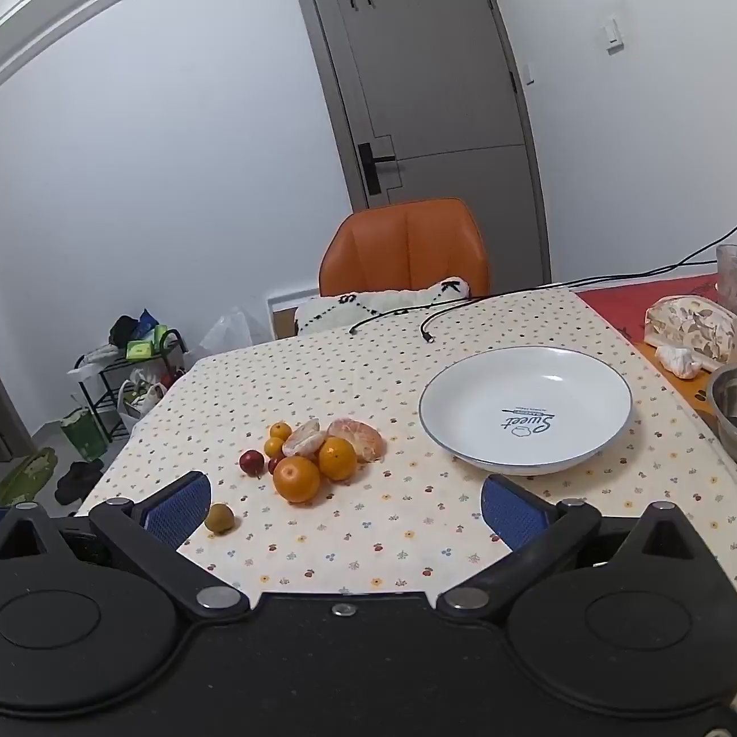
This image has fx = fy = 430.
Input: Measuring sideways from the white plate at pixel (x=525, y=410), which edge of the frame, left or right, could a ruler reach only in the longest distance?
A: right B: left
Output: B
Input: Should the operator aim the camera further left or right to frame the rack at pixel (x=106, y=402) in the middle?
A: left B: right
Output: A
